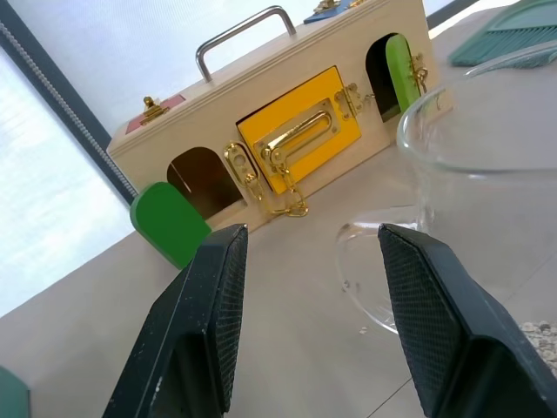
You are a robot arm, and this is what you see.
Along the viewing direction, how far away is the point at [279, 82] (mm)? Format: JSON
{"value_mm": 291}
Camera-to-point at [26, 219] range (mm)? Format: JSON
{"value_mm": 553}
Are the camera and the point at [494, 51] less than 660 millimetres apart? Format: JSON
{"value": true}
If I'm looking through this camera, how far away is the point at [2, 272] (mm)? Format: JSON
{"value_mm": 551}
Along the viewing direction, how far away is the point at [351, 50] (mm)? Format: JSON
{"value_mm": 302}
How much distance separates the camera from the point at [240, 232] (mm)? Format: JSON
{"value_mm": 90}
